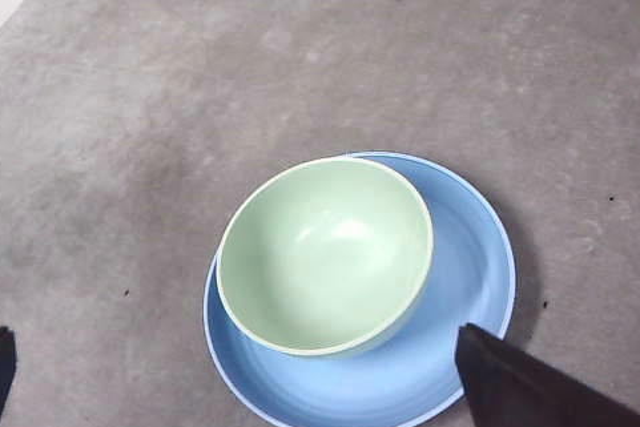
Looking at the image, is the blue plate at <382, 391> situated on the gripper's left or right? Use a full sentence.
Answer: In this image, the blue plate at <382, 391> sits on the gripper's right.
How far is the bowl at <323, 258> from where the fingertips are? Use a full sentence.
Answer: The bowl at <323, 258> lies roughly 307 mm from the fingertips.
State the up/down offset of the blue plate at <382, 391> from the gripper's pointing line in the gripper frame. Use a full sentence.
Answer: To bring the jaws onto the blue plate at <382, 391> vertically in the wrist view, the gripper should travel 162 mm down.
distance camera the blue plate at <382, 391>
Use a full sentence.
Answer: From where the picture was taken, the blue plate at <382, 391> is about 356 mm away.
